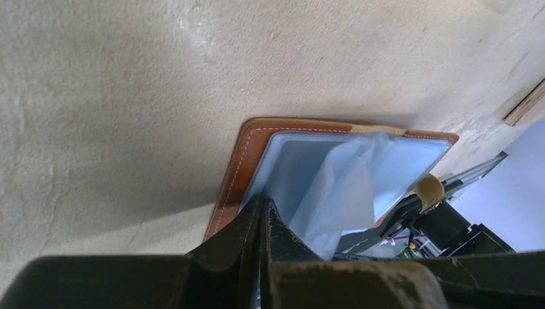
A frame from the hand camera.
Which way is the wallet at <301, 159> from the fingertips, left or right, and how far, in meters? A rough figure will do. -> 0.02 m right or so.
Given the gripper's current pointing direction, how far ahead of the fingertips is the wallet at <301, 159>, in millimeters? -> Still 13 mm.
